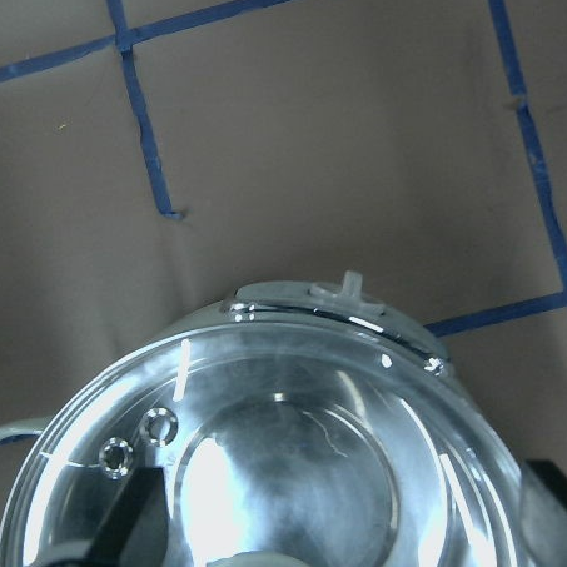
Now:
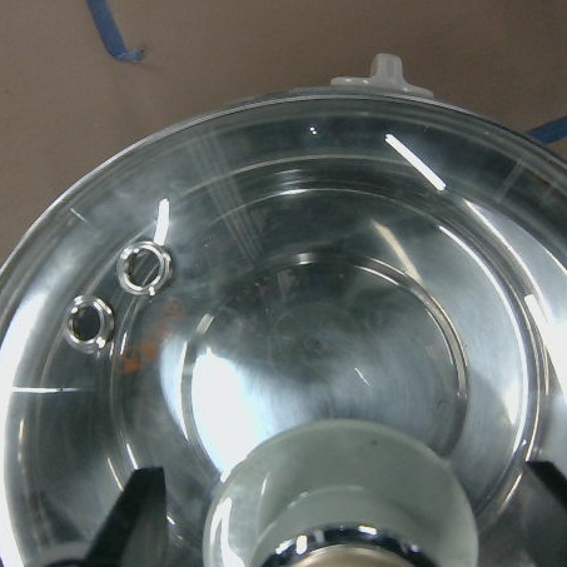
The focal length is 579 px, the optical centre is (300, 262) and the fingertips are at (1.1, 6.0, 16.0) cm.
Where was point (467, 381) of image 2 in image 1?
[399, 511]
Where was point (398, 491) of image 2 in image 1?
out of view
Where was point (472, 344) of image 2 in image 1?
[405, 482]
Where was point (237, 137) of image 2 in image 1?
[231, 337]
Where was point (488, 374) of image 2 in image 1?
[416, 508]
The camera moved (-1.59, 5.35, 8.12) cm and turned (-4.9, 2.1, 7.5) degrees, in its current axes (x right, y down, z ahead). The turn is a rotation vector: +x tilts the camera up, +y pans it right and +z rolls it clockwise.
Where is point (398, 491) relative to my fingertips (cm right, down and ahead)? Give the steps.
In image 1: out of view, so can't triangulate
Estimated depth: about 14.4 cm
Right of the camera = (x - centre x) * depth / focal length = (398 - 300) * 14.4 / 579 = 2.4 cm
Down from the camera = (y - centre y) * depth / focal length = (491 - 262) * 14.4 / 579 = 5.7 cm
Offset = (right, down, depth) - fingertips = (2.4, 5.7, 14.4) - (1.1, 6.0, 16.0) = (1.3, -0.3, -1.6) cm
Would closing now pinch that exact spot? yes
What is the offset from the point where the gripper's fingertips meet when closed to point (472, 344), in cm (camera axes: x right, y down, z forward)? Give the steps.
In image 1: (405, 482)
Lens distortion: small
With the camera's turn undone = (405, 482) rotated by (4.9, -2.1, -7.5) degrees = (404, 412)
Disparity in x = 404 - 472 = -68 px
Pixels from centre = 404 - 300 = 104 px
Depth = (focal length * move right - pixels from centre * move ahead) / disparity = (579 * (-1.59) - 104 * 8.12) / (-68) = (-920.61 - 844.48) / (-68) = -1765.09 / (-68) = 26.0 cm
Right of the camera = (x - centre x) * depth / focal length = (472 - 300) * 26.0 / 579 = 7.7 cm
Down from the camera = (y - centre y) * depth / focal length = (344 - 262) * 26.0 / 579 = 3.7 cm
Offset = (right, down, depth) - fingertips = (7.7, 3.7, 26.0) - (1.1, 6.0, 16.0) = (6.6, -2.3, 10.0) cm
Would closing now pinch that exact spot? no
